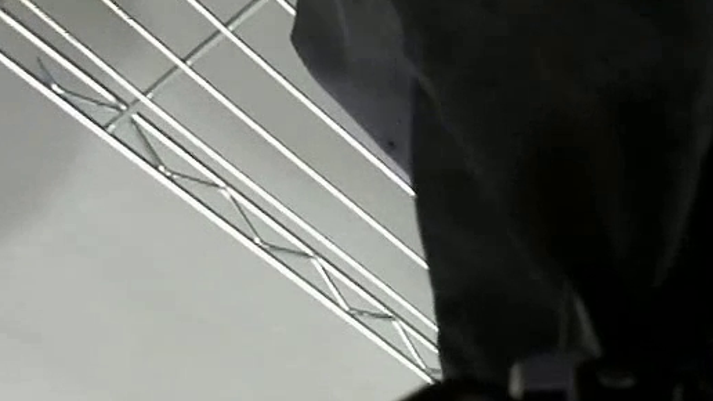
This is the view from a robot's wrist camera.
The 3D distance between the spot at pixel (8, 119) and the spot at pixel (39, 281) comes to 136 millimeters.
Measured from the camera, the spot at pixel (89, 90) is 476 millimeters away.
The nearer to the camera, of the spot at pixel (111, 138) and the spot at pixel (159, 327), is the spot at pixel (111, 138).
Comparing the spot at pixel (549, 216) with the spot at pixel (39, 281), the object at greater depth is the spot at pixel (39, 281).
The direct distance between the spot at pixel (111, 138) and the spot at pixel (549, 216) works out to 356 millimeters.
